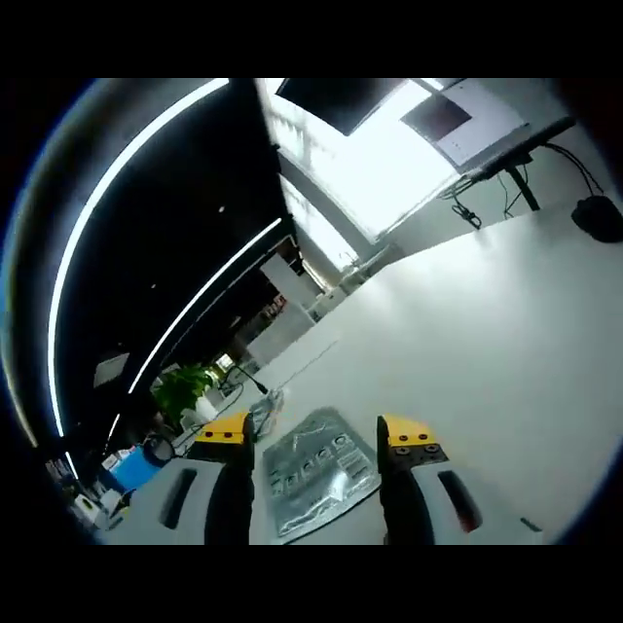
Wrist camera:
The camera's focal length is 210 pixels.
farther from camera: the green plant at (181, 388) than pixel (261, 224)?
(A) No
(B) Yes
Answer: A
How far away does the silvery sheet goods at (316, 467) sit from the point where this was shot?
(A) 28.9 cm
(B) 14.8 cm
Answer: B
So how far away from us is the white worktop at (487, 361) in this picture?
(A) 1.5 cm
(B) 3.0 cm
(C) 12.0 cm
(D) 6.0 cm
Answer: C
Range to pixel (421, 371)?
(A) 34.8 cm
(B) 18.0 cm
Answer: B
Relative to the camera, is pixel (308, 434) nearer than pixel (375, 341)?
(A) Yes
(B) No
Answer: A
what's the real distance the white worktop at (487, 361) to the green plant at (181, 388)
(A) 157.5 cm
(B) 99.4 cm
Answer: B
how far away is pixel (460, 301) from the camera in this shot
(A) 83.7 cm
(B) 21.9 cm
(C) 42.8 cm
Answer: B
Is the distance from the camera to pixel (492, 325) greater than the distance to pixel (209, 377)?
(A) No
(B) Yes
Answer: A
